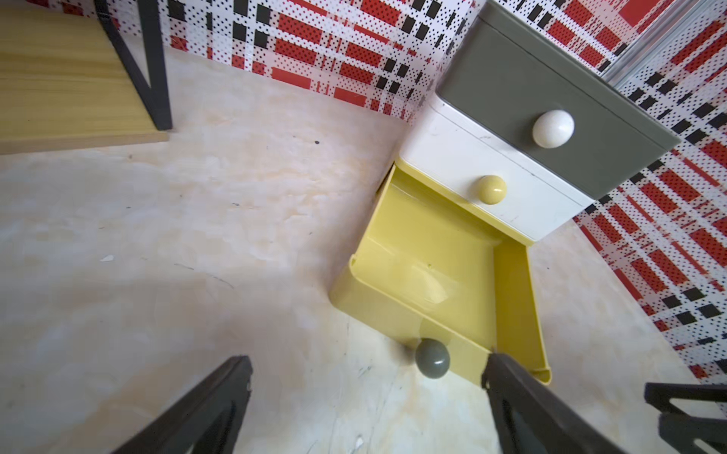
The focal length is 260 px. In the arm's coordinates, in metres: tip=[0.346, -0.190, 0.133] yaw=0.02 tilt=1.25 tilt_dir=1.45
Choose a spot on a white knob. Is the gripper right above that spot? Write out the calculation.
White knob: pixel (554, 126)
Going straight down, the gripper lands at: (297, 418)
Offset right in the image ~ 0.139 m
Offset up in the image ~ 0.169 m
Image right, in the arm's axes = (cos(yaw), sin(yaw)) = (cos(0.02), sin(0.02)) = (1.000, 0.020)
Image up, in the arm's axes = (-sin(yaw), cos(yaw)) = (-0.020, 1.000)
Move = offset right * image right + offset up * image up = 0.139 * (1.000, 0.020) + 0.169 * (-0.020, 1.000) = (0.136, 0.172) m
Target = tip + move = (0.346, -0.190) + (0.136, 0.172) = (0.482, -0.018) m
Distance to move = sqrt(0.136**2 + 0.172**2) = 0.219 m
Lined up (within 0.02 m)? 0.219 >= 0.02, so no
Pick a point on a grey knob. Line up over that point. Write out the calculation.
Grey knob: pixel (430, 355)
Going straight down, the gripper lands at: (297, 418)
Offset right in the image ~ 0.093 m
Offset up in the image ~ 0.040 m
Image right, in the arm's axes = (cos(yaw), sin(yaw)) = (cos(0.02), sin(0.02)) = (1.000, 0.020)
Image up, in the arm's axes = (-sin(yaw), cos(yaw)) = (-0.020, 1.000)
Move = offset right * image right + offset up * image up = 0.093 * (1.000, 0.020) + 0.040 * (-0.020, 1.000) = (0.092, 0.042) m
Target = tip + move = (0.346, -0.190) + (0.092, 0.042) = (0.438, -0.148) m
Distance to move = sqrt(0.092**2 + 0.042**2) = 0.101 m
Lined up to begin with (within 0.02 m)? 0.101 >= 0.02, so no
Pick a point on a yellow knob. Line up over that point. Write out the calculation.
Yellow knob: pixel (490, 188)
Going straight down, the gripper lands at: (297, 418)
Offset right in the image ~ 0.138 m
Offset up in the image ~ 0.171 m
Image right, in the arm's axes = (cos(yaw), sin(yaw)) = (cos(0.02), sin(0.02)) = (1.000, 0.020)
Image up, in the arm's axes = (-sin(yaw), cos(yaw)) = (-0.020, 1.000)
Move = offset right * image right + offset up * image up = 0.138 * (1.000, 0.020) + 0.171 * (-0.020, 1.000) = (0.135, 0.174) m
Target = tip + move = (0.346, -0.190) + (0.135, 0.174) = (0.481, -0.016) m
Distance to move = sqrt(0.135**2 + 0.174**2) = 0.220 m
Lined up to begin with (within 0.02 m)? 0.220 >= 0.02, so no
